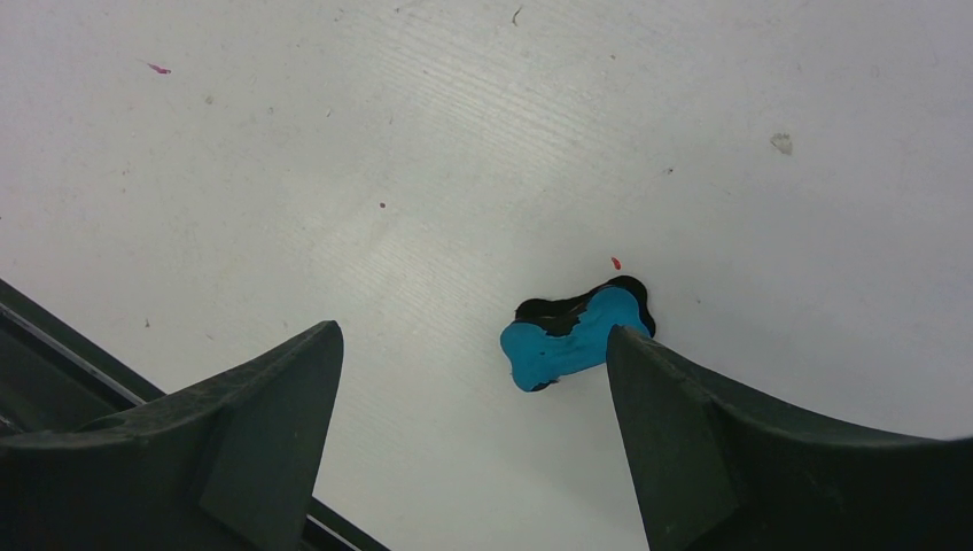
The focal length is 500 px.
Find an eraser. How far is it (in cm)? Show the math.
Location: (574, 336)
Opposite edges: (506, 356), (648, 296)
Size in pixels = sqrt((648 - 506)**2 + (356 - 296)**2) = 154 px
True size ~ 8.0 cm
Depth = focal length * true size / size in pixels = 500 * 8.0 / 154 = 26.0 cm
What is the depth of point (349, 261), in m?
0.296
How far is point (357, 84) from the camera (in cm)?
28.2
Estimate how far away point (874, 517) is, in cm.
5.3
